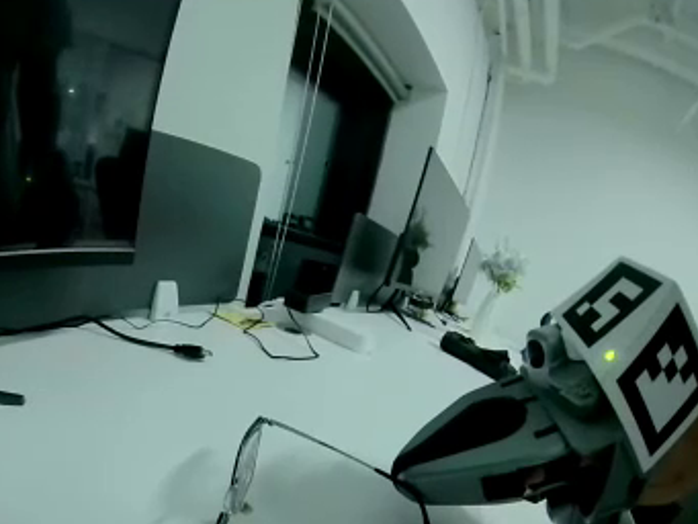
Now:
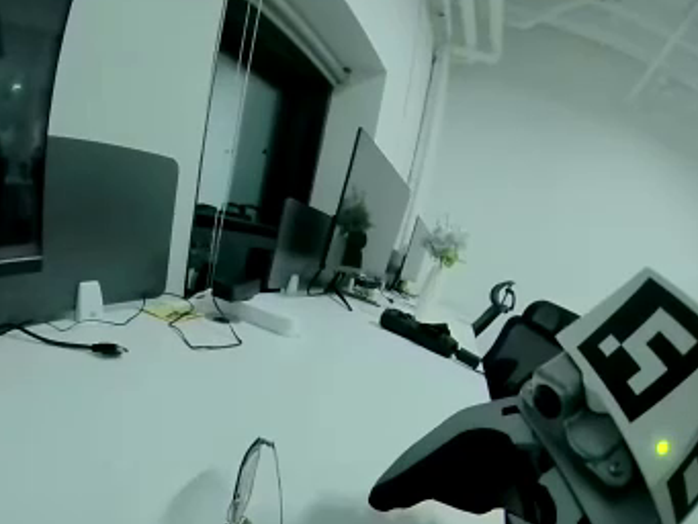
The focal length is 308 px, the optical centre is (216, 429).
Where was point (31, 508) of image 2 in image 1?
[133, 514]
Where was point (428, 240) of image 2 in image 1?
[487, 264]
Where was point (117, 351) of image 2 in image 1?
[201, 353]
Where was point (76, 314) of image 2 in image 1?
[151, 312]
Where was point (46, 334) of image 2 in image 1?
[123, 330]
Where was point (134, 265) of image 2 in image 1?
[208, 267]
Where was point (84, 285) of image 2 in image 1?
[162, 284]
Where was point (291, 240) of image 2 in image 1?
[355, 255]
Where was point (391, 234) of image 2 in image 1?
[450, 255]
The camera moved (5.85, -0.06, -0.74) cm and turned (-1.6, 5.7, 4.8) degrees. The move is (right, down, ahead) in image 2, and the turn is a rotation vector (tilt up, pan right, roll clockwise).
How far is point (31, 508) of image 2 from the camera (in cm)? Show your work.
In image 1: (133, 514)
Lens distortion: too large to triangulate
Depth by eye ≈ 18.5 cm
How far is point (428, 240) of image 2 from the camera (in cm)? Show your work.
In image 1: (487, 264)
Lens distortion: too large to triangulate
Depth by eye ≈ 89.1 cm
